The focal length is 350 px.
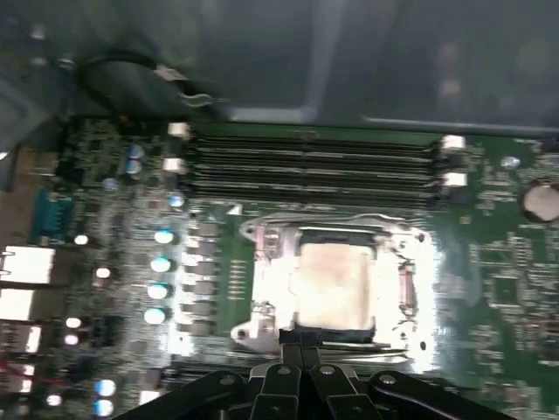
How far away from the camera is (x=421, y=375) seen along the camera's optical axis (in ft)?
0.58

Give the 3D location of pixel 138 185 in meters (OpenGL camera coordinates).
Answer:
(-0.082, 0.017, -0.201)

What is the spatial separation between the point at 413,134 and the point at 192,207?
0.14 meters

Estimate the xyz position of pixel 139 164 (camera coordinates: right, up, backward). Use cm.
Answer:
(-8.0, 2.8, -19.6)

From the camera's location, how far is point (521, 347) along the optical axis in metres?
0.18

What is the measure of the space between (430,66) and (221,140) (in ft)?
0.38

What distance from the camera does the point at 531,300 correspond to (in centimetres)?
18.5

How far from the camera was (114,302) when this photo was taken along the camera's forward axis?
0.19 meters

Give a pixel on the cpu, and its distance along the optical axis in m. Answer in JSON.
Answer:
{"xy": [334, 290], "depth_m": 0.180}

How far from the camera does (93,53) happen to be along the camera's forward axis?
0.497 feet

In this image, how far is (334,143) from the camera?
0.661 feet

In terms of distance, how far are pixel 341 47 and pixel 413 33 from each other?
28 millimetres

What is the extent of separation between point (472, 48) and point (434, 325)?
0.13 m

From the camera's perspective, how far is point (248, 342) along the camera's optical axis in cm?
18.2

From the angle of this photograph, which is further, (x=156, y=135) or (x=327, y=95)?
(x=156, y=135)

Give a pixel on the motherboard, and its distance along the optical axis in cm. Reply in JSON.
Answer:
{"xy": [489, 290], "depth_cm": 18.6}

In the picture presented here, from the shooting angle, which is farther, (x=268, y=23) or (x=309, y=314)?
(x=309, y=314)

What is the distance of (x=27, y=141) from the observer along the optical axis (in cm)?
17.6

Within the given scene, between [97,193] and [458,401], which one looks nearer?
[458,401]
